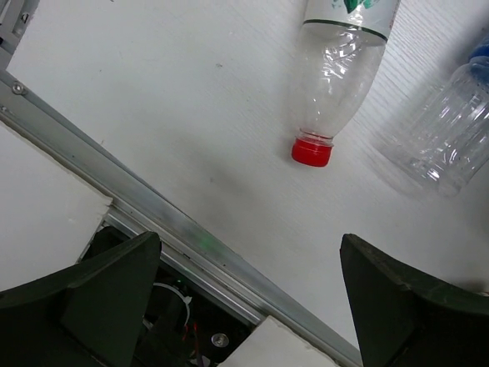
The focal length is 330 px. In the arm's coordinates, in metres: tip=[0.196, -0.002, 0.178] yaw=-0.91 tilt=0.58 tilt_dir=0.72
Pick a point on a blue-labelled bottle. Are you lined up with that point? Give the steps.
Blue-labelled bottle: at (484, 106)
Where the gripper would land: (264, 167)
Gap right in the picture: about 0.171 m
Gap up in the picture: about 0.056 m
Picture right, in the arm's axes = (cos(yaw), sin(yaw)) = (cos(-0.91), sin(-0.91)) = (0.614, -0.790)
Picture up, in the arm's axes = (-sin(yaw), cos(yaw)) = (0.790, 0.614)
Move = gap right * picture right + gap up * picture up = 0.171 * (0.614, -0.790) + 0.056 * (0.790, 0.614) = (0.149, -0.101) m
Target = tip + move = (0.196, -0.002) + (0.149, -0.101) = (0.345, -0.103) m
Distance to move = sqrt(0.149^2 + (-0.101)^2) = 0.180 m
Lined up (within 0.02 m)? 0.180 >= 0.02, so no
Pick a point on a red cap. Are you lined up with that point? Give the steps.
Red cap: at (313, 154)
Where the gripper would land: (264, 167)
Gap right in the picture: about 0.041 m
Gap up in the picture: about 0.019 m
Picture right, in the arm's axes = (cos(yaw), sin(yaw)) = (cos(-0.91), sin(-0.91)) = (0.614, -0.790)
Picture up, in the arm's axes = (-sin(yaw), cos(yaw)) = (0.790, 0.614)
Move = gap right * picture right + gap up * picture up = 0.041 * (0.614, -0.790) + 0.019 * (0.790, 0.614) = (0.040, -0.021) m
Target = tip + move = (0.196, -0.002) + (0.040, -0.021) = (0.236, -0.023) m
Distance to move = sqrt(0.040^2 + (-0.021)^2) = 0.045 m
Lined up (within 0.02 m)? 0.045 >= 0.02, so no
